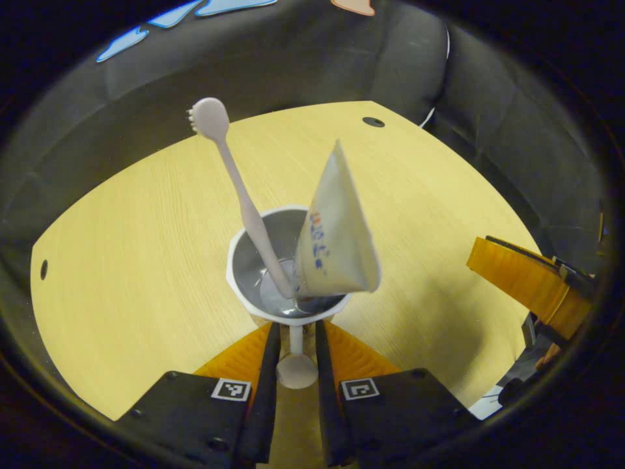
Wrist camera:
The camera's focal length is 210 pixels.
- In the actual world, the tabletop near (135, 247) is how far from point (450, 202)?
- 52.9 centimetres
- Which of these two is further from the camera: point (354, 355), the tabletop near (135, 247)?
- the tabletop near (135, 247)
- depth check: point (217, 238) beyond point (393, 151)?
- no
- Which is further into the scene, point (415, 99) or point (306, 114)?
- point (415, 99)
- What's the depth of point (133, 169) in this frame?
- 30.0 centimetres
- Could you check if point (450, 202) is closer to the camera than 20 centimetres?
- no
